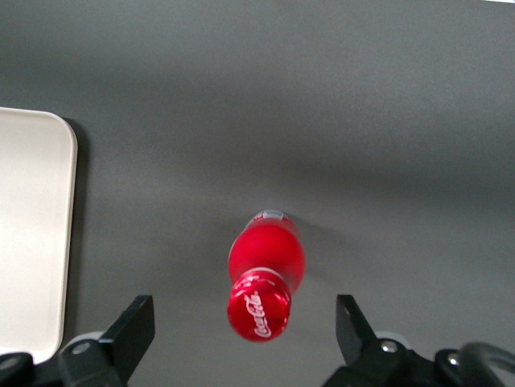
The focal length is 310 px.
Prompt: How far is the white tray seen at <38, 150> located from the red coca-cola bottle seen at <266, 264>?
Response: Somewhere around 28.8 centimeters.

